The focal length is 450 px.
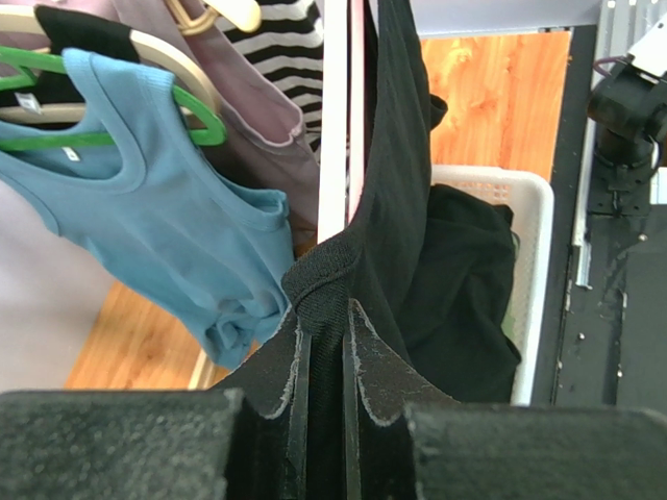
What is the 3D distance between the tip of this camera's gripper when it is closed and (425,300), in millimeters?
333

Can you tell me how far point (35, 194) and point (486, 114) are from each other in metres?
0.638

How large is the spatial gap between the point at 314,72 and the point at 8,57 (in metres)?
0.349

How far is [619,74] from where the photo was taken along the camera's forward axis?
51.0cm

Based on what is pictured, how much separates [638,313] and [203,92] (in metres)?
0.531

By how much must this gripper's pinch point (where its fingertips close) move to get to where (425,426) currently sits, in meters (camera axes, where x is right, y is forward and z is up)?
(0.009, -0.117, 0.007)

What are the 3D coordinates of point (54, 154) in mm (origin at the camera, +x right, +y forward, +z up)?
(-264, 421, 90)

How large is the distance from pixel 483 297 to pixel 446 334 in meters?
0.055

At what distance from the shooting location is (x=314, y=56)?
547 millimetres

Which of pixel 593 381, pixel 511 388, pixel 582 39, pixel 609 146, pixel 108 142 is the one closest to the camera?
pixel 108 142

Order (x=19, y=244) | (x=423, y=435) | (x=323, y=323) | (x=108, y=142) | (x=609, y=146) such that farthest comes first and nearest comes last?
(x=19, y=244), (x=609, y=146), (x=108, y=142), (x=323, y=323), (x=423, y=435)

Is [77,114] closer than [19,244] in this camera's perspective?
Yes

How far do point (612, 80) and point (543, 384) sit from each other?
36.2 centimetres

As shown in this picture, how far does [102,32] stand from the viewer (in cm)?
27.5

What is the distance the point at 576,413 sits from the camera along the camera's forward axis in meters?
0.033

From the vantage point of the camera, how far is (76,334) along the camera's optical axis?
0.772m

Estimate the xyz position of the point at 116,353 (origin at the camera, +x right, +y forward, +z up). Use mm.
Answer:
(-369, 756, -176)

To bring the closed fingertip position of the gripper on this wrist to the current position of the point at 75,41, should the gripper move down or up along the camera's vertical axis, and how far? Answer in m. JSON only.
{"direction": "up", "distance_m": 0.154}

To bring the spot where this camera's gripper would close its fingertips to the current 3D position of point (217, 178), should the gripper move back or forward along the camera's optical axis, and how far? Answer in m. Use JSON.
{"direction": "forward", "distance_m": 0.208}

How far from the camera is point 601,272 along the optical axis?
1.836 feet

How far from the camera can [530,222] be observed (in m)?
0.541

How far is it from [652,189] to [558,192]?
0.112 metres

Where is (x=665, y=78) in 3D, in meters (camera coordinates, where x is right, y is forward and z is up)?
(0.355, 0.480, 0.184)

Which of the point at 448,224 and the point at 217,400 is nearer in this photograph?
the point at 217,400

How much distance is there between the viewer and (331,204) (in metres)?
0.144

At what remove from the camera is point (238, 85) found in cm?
40.1

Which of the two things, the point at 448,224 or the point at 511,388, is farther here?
the point at 448,224
